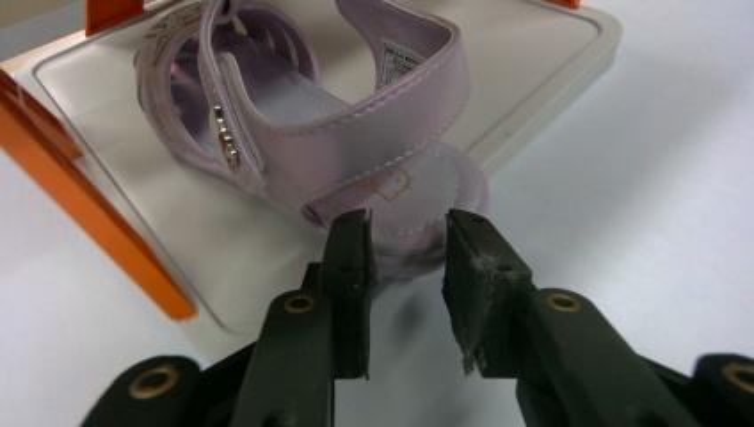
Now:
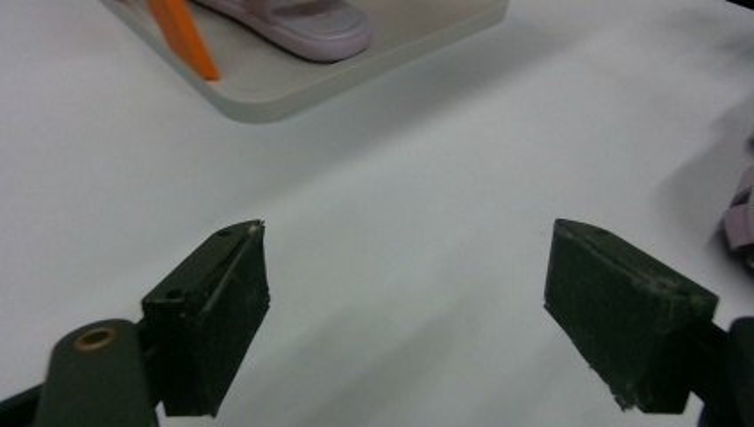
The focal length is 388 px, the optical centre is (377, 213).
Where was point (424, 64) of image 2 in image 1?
[507, 183]
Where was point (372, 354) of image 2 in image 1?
out of view
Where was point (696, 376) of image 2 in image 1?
on the gripper
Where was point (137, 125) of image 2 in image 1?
[95, 402]
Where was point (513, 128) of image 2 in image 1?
[688, 314]
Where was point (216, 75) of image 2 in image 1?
[194, 304]
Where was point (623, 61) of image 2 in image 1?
out of view
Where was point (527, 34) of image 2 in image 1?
[657, 81]
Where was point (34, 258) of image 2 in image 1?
out of view
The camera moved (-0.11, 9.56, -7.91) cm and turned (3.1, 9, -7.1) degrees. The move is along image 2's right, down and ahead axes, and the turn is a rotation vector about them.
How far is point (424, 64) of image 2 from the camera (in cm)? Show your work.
Same point in image 1: (507, 183)
Lens distortion: small
Without the rotation = (507, 183) rotated by (-3.1, -9, 7.1) degrees = (443, 217)
Parallax in y = 217 - 64 = 153 px
Pixels from centre = 217 - 213 = 4 px
Depth = (focal length * move down - pixels from centre * move ahead) / parallax = (388 * 9.56 - 4 * (-7.91)) / 153 = (3709.28 - (-31.64)) / 153 = 3740.92 / 153 = 24.5 cm
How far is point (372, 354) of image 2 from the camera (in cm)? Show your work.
Same point in image 1: out of view, so can't triangulate
Depth by eye ≈ 12.6 cm
